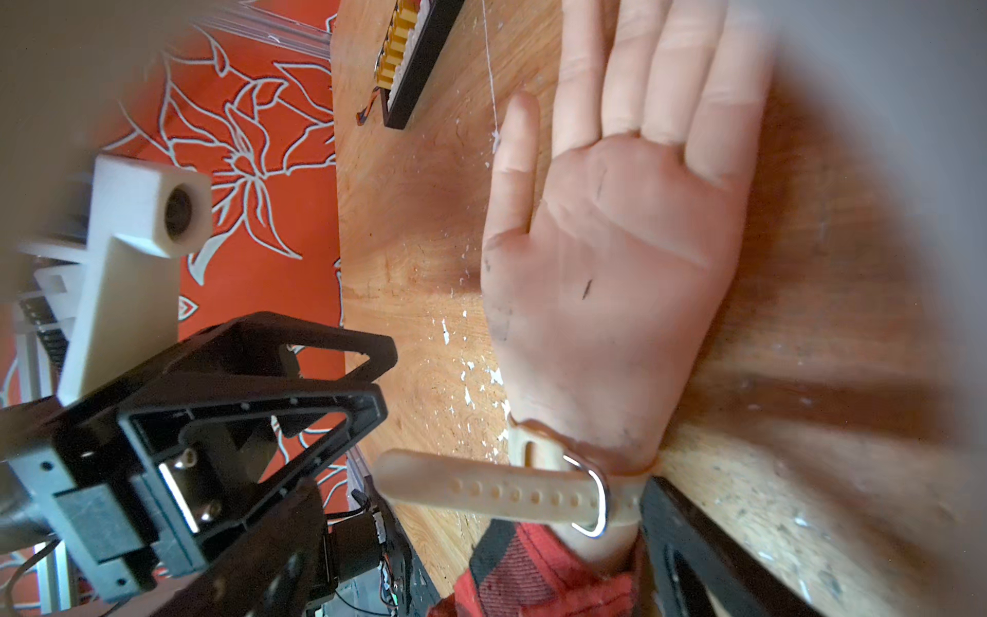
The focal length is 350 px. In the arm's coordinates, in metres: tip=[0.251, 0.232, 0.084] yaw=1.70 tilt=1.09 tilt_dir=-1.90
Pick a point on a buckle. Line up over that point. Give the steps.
Buckle: at (602, 490)
Where the gripper would land: (512, 488)
Error right in the image ≈ 0.010 m
Error up in the image ≈ -0.003 m
Image right, in the arm's axes = (cos(yaw), sin(yaw)) = (cos(1.70), sin(1.70)) = (-0.129, 0.992)
Image up, in the arm's axes = (-sin(yaw), cos(yaw)) = (-0.992, -0.129)
Move = error right × image right + error up × image up = 0.010 × (-0.129, 0.992) + (-0.003) × (-0.992, -0.129) = (0.002, 0.010) m
Target = tip + move = (0.251, 0.232) + (0.002, 0.010) = (0.253, 0.242) m
Distance to move = √(0.002² + 0.010²) = 0.010 m
Lined up before moving (within 0.02 m)? 0.010 < 0.02, so yes
